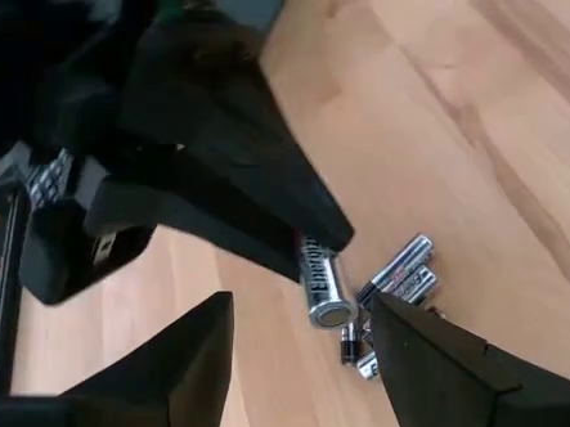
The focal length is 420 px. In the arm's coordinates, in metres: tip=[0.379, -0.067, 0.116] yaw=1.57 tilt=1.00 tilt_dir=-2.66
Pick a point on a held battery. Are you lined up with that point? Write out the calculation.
Held battery: at (323, 286)
Spot straight below the gripper: (329, 317)
Offset right in the picture ~ -0.001 m
Offset up in the picture ~ 0.010 m
Picture right, in the arm's axes = (cos(yaw), sin(yaw)) = (cos(1.57), sin(1.57)) = (0.001, 1.000)
Picture up, in the arm's axes = (-sin(yaw), cos(yaw)) = (-1.000, 0.001)
Move = offset right * picture right + offset up * picture up = -0.001 * (0.001, 1.000) + 0.010 * (-1.000, 0.001) = (-0.010, -0.001) m
New position = tip + move = (0.379, -0.067) + (-0.010, -0.001) = (0.369, -0.068) m
Length of the move = sqrt((-0.010)**2 + (-0.001)**2) = 0.010 m
Lined up (within 0.02 m)? 0.010 < 0.02, so yes
